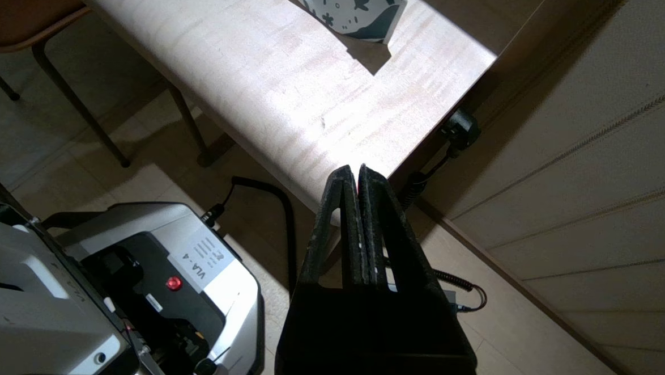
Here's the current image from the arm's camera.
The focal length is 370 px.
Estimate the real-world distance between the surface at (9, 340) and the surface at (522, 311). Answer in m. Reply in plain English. They're about 1.168 meters apart.
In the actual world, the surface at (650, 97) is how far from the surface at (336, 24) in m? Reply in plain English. It's about 0.418 meters.
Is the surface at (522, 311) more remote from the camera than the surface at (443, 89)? Yes
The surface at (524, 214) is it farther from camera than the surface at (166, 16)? Yes
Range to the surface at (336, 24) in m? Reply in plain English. The surface at (336, 24) sits about 0.328 meters away.
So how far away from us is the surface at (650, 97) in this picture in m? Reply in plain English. 0.460 meters.
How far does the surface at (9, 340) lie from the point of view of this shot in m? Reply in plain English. The camera is 0.250 meters from the surface at (9, 340).
